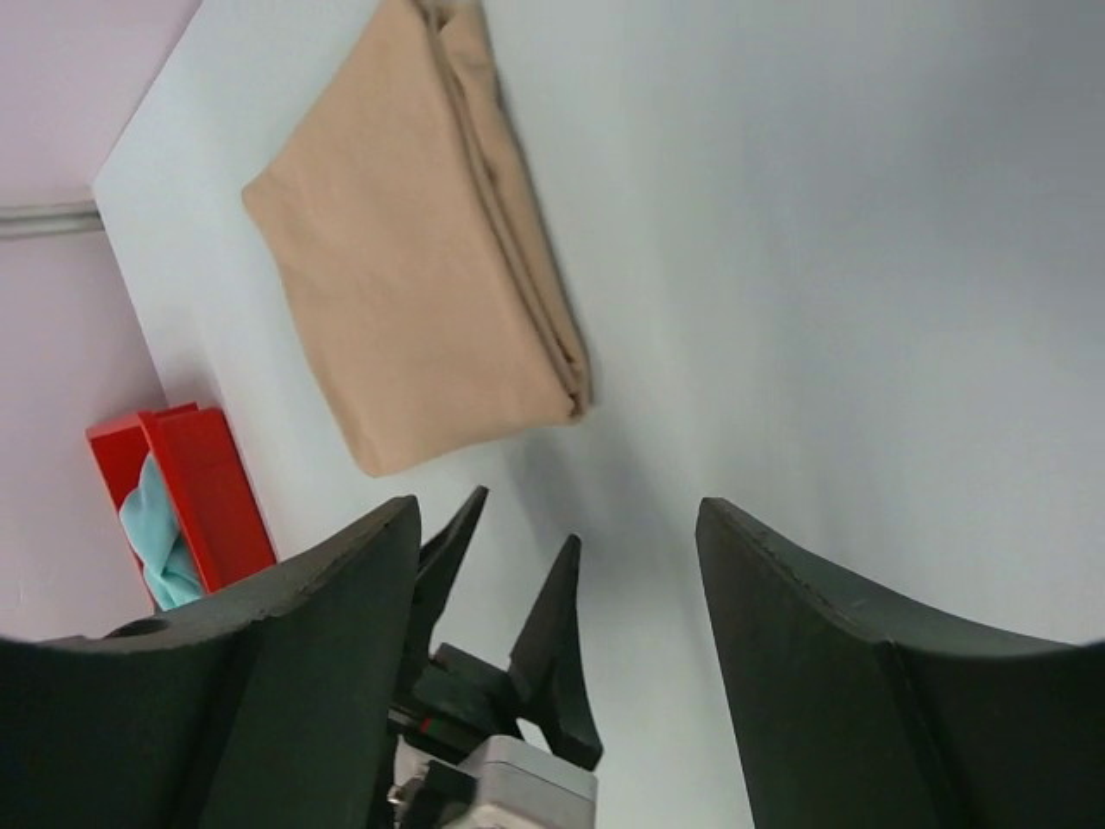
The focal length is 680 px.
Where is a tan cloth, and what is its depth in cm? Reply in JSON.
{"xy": [392, 208], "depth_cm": 37.3}
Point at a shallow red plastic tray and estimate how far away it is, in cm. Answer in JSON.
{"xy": [190, 441], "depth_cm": 67.2}
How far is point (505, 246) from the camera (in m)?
0.324
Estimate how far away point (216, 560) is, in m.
0.677
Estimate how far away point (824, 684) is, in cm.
8.3
